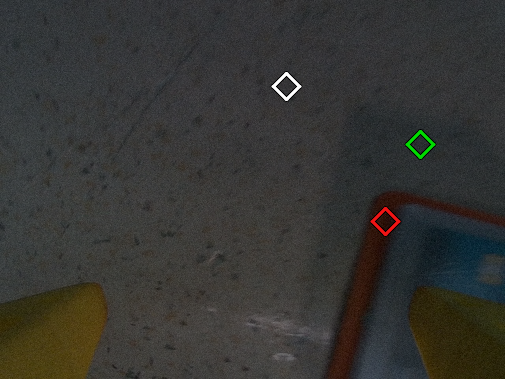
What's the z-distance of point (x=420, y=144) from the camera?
approx. 12.2 cm

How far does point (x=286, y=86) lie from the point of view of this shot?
approx. 11.7 cm

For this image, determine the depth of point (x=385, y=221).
approx. 12.2 cm

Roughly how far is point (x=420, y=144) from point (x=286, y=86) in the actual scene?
approx. 5.9 cm

